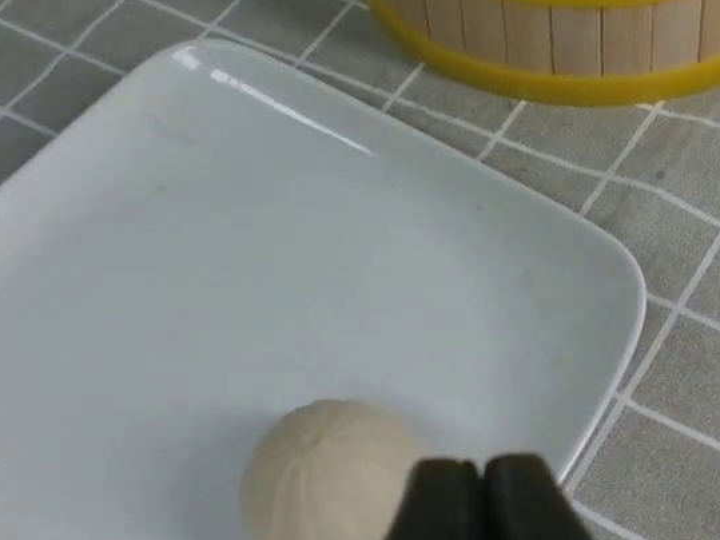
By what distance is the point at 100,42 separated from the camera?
533 millimetres

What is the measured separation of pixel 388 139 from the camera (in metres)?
0.453

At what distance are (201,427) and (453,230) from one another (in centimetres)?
11.2

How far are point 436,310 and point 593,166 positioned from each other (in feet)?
0.282

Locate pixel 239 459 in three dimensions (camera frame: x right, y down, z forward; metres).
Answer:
(-0.039, 0.061, 0.397)

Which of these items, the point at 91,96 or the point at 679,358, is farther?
the point at 91,96

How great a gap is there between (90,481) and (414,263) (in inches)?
5.16

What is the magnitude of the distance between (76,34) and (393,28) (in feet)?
0.472

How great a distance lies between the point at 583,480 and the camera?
0.375 metres

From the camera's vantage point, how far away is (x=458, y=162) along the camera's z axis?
437 millimetres

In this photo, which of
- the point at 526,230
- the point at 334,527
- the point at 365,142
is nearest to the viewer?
the point at 334,527

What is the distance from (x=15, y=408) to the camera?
423 mm

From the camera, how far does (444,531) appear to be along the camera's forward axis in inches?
3.87

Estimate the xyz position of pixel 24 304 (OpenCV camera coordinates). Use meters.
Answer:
(-0.121, 0.012, 0.449)

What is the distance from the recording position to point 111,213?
467 mm

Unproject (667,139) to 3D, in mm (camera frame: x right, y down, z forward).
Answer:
(115, -49, 448)

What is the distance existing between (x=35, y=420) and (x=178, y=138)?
124 millimetres

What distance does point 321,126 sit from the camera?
46.8 cm

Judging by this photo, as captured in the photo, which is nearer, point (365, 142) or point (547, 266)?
point (547, 266)

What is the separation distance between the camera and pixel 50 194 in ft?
1.547

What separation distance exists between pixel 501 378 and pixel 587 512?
5.2 cm

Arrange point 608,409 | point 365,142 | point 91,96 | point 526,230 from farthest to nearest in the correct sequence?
1. point 91,96
2. point 365,142
3. point 526,230
4. point 608,409

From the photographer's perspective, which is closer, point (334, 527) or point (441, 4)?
point (334, 527)
